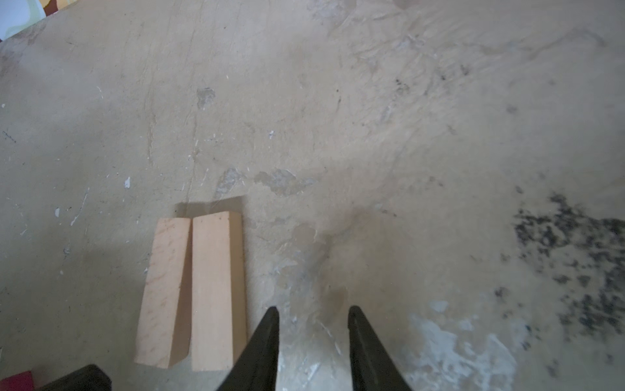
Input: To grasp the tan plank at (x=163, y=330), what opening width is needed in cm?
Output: 2.9 cm
